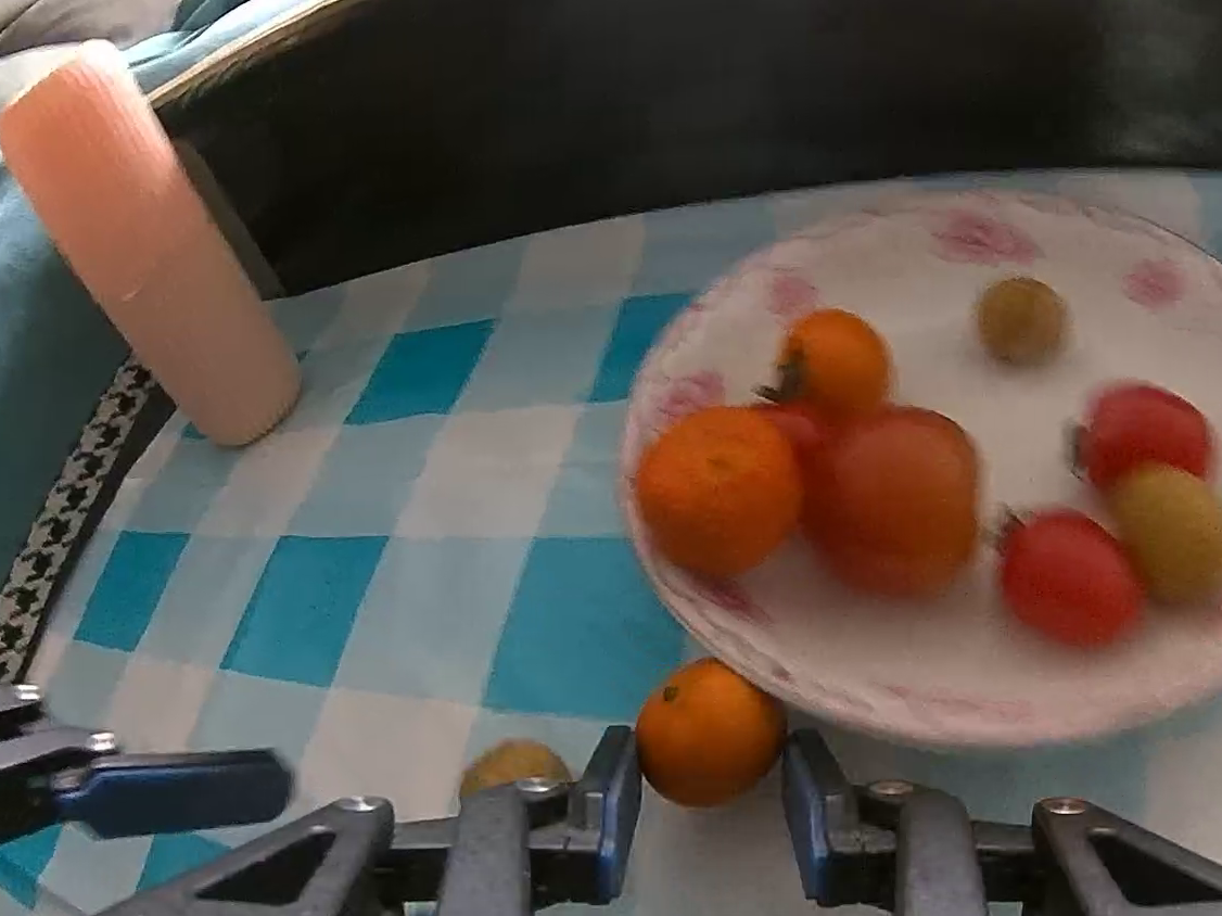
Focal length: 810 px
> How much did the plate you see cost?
I can't tell from the photo.
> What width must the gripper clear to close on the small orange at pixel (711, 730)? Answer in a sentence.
Measured across, the small orange at pixel (711, 730) comes to 2.5 centimeters.
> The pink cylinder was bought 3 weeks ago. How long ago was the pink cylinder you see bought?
3 weeks ago.
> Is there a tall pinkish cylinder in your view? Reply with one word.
Yes
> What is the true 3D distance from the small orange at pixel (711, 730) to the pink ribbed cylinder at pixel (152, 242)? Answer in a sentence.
The small orange at pixel (711, 730) and the pink ribbed cylinder at pixel (152, 242) sit about 27.3 centimeters from each other.
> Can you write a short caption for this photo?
A robot gripper reaches toward small fruit beside a floral plate on a checked tablecloth.
